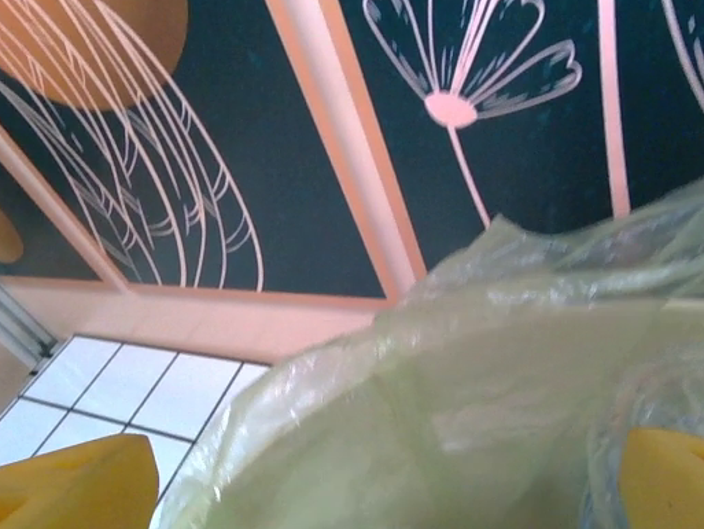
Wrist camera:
how far the spot at (4,366) from the spot at (314,462)
(in cm)
=> ~77.0 centimetres
How far from the camera would you say the spot at (4,366) is in cm?
=> ~76.6 centimetres
What's the distance to the spot at (314,462) from the camera position in cm?
=> ~16.1 centimetres
The spot at (128,279) closer than 90 centimetres to the lens? (yes/no)
=> Yes
Is the spot at (408,220) nearer to the point the photo was taken from than the spot at (474,401)? (yes/no)
=> No
The spot at (353,28) is how far from the camera in cm?
=> ~29.0 centimetres
the spot at (460,157) further than 60 centimetres from cam
(yes/no)
=> No
